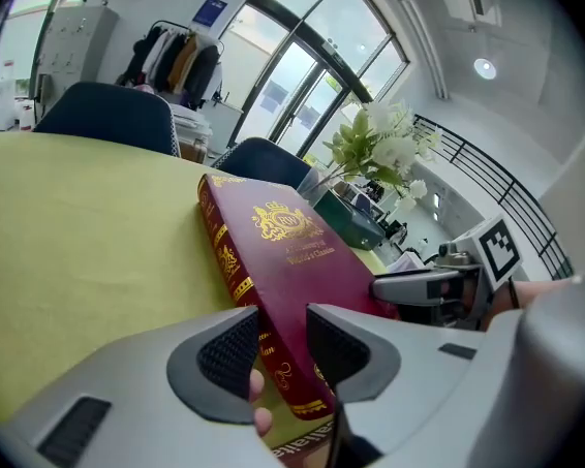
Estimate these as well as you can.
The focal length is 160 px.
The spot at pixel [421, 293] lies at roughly 13.0 centimetres from the camera.
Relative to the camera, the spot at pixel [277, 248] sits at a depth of 13.3 centimetres.
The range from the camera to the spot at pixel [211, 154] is 203.4 centimetres.
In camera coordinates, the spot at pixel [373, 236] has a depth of 45.4 centimetres.
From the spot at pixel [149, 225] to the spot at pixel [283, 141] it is 351.9 centimetres.
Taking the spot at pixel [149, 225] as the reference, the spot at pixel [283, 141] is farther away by 290.1 centimetres.
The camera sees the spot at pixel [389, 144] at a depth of 17.3 centimetres.
